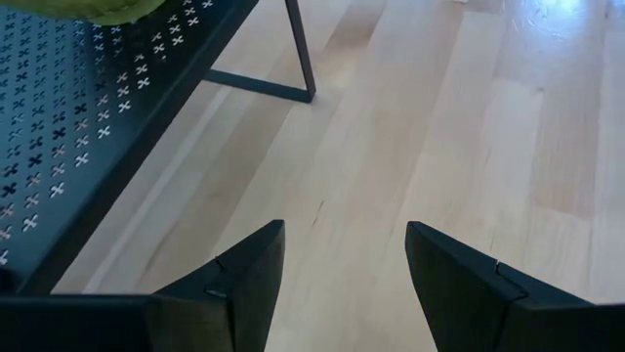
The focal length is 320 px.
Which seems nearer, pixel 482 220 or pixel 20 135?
pixel 20 135

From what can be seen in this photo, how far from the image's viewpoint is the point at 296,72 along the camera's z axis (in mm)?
363

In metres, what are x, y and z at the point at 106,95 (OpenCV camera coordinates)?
(-0.107, -0.043, 0.161)

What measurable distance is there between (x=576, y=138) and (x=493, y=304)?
30.1 centimetres

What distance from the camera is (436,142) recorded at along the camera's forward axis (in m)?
0.297

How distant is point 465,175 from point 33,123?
0.301 m

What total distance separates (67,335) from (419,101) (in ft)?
1.085

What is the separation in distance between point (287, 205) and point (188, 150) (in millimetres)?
129

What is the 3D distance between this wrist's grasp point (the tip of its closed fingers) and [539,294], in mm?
60

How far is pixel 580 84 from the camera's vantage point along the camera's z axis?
1.001ft

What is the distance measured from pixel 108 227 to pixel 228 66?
221mm

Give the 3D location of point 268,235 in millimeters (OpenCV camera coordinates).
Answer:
(-13, 16, 90)

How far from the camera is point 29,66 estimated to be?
0.183 m

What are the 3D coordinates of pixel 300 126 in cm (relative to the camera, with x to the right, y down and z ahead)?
(-1.5, -5.4, 32.7)

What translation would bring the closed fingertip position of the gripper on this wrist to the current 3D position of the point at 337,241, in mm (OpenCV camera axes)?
(9, 33, 156)

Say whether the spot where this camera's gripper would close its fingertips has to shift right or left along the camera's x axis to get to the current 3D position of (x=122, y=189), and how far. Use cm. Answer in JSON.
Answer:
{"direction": "left", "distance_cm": 9.8}

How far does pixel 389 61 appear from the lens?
1.158 feet

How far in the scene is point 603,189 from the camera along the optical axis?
0.840 feet

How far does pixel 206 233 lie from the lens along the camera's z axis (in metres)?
0.285

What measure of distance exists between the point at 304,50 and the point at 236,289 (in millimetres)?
259

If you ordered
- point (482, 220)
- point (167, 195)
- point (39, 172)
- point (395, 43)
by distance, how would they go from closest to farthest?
point (39, 172), point (482, 220), point (167, 195), point (395, 43)

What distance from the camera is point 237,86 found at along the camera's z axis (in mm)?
364

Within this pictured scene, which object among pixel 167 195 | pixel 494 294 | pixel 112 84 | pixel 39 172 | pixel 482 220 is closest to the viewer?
pixel 494 294

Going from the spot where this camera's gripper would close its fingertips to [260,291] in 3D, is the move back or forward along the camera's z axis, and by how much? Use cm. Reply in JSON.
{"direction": "back", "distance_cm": 3.3}

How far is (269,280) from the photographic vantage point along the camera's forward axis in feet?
0.276

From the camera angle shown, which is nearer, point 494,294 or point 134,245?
point 494,294

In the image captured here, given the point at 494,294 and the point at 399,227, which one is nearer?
the point at 494,294
